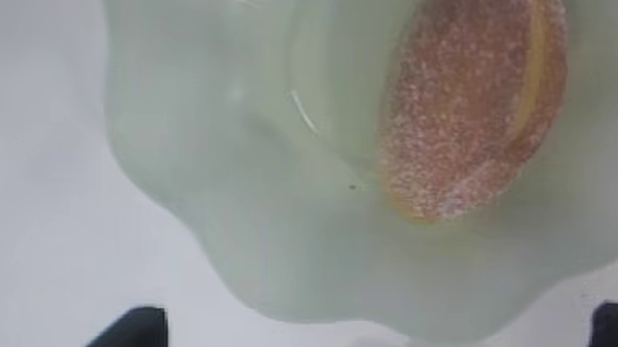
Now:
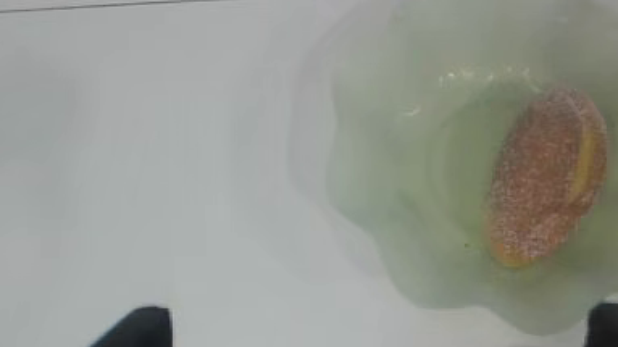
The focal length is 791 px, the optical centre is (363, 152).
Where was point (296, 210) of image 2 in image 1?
[95, 153]
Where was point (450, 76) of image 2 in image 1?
out of view
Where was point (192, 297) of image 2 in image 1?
out of view
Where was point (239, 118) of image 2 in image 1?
out of view
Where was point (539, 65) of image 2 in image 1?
out of view
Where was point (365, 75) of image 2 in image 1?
out of view
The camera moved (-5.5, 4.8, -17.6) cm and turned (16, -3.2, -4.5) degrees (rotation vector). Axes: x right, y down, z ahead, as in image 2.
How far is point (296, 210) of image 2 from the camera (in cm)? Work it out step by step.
Match in image 1: (95, 153)
Lens distortion: small
Corrected for the turn = (95, 153) rotated by (-16, 3.2, 4.5) degrees = (127, 357)
Parallax in x = 127 - 296 = -169 px
Pixels from centre = 127 - 363 = -236 px
Depth = (focal length * move right - pixels from centre * move ahead) / parallax = (791 * (-5.5) - (-236) * (-17.6)) / (-169) = (-4350.5 - 4153.6) / (-169) = -8504.1 / (-169) = 50.3 cm
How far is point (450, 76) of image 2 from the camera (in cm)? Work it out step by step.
Match in image 1: out of view, so can't triangulate
Depth by eye ≈ 52.2 cm
